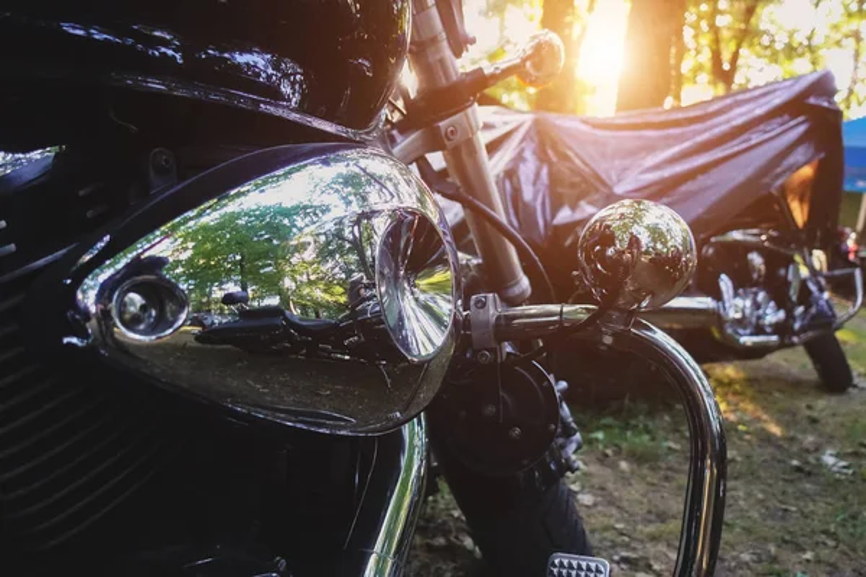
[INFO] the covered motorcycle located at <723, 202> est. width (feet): 2.6
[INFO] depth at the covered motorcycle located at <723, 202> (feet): 10.8
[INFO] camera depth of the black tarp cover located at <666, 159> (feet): 11.2
